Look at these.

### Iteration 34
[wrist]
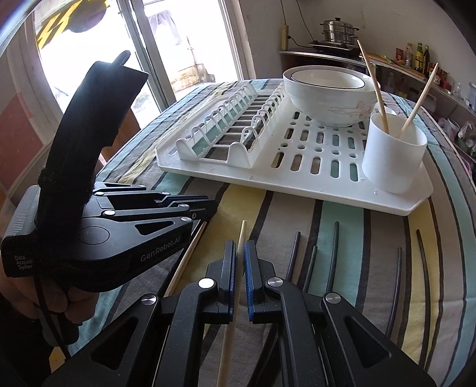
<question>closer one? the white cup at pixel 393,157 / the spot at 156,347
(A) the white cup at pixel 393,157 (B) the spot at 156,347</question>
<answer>B</answer>
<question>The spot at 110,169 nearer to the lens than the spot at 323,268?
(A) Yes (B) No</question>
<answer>B</answer>

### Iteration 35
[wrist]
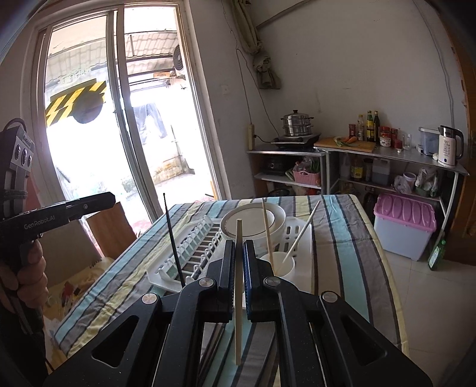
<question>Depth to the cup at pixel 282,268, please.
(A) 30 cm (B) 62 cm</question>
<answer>A</answer>
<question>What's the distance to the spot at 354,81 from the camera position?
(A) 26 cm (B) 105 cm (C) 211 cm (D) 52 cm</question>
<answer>B</answer>

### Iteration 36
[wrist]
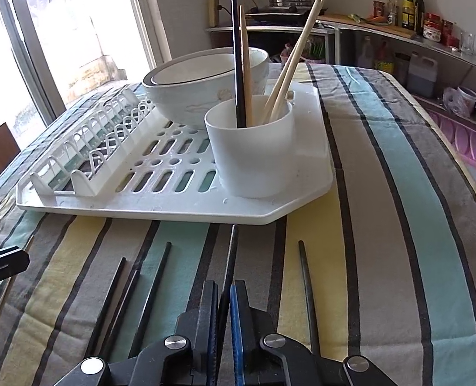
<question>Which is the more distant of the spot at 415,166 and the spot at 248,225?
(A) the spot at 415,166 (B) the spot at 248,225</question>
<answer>A</answer>
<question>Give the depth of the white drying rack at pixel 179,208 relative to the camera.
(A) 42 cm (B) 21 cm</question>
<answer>B</answer>
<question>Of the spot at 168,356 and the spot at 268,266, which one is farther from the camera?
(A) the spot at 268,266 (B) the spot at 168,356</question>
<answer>A</answer>

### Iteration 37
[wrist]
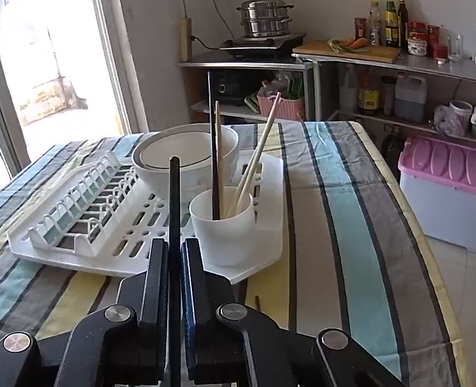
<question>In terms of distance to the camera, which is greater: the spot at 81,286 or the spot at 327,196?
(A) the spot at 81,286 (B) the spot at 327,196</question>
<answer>B</answer>
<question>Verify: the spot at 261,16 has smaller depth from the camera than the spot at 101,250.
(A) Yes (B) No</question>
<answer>B</answer>
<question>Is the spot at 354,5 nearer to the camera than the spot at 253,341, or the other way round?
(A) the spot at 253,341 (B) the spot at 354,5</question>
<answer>A</answer>
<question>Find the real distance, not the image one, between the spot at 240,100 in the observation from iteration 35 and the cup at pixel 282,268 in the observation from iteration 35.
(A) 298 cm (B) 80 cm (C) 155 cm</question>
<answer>C</answer>
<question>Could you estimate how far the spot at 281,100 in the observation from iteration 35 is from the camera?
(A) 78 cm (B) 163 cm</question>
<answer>B</answer>

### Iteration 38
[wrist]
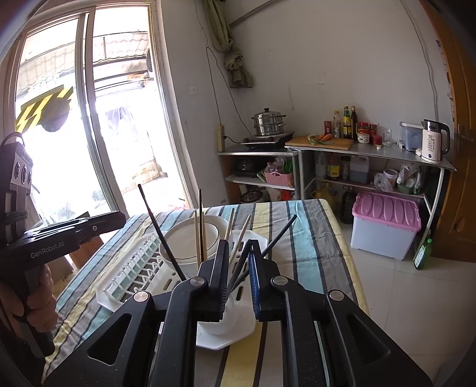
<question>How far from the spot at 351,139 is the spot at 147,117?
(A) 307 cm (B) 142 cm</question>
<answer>A</answer>
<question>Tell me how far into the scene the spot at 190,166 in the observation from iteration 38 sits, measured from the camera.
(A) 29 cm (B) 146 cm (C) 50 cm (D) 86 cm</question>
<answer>B</answer>
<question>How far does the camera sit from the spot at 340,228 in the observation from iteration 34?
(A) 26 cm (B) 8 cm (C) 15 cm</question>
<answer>C</answer>

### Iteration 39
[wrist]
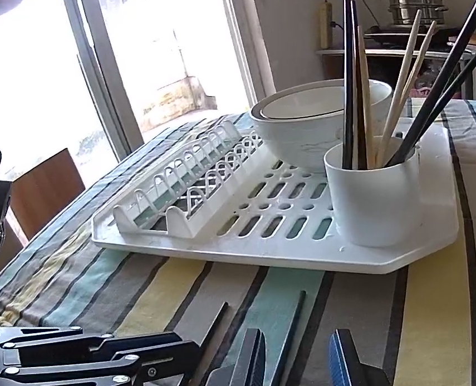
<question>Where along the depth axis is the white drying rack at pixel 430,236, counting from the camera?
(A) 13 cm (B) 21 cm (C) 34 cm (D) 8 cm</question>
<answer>B</answer>
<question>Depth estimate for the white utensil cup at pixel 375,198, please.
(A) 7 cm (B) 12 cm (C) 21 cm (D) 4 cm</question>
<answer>C</answer>
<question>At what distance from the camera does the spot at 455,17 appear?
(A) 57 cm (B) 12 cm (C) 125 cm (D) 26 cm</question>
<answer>C</answer>
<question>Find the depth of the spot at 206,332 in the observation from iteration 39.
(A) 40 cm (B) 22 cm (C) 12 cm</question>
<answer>B</answer>
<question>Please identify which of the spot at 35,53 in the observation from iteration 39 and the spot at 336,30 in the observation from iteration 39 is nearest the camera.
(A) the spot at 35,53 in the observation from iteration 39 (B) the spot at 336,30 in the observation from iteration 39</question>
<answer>A</answer>
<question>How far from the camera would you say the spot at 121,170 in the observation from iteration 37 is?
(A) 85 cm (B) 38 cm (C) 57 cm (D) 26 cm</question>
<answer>C</answer>
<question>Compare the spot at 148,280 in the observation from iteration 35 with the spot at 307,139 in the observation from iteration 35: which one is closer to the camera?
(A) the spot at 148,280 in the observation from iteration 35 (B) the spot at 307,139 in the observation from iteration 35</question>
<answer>A</answer>
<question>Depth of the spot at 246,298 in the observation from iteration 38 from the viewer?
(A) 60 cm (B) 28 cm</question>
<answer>B</answer>
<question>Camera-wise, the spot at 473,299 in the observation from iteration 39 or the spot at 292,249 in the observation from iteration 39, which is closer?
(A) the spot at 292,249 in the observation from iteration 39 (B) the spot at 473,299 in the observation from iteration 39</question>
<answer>B</answer>
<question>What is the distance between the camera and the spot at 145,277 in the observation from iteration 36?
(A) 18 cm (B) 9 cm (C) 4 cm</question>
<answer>A</answer>
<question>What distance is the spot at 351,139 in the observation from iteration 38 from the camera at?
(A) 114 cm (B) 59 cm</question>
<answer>A</answer>
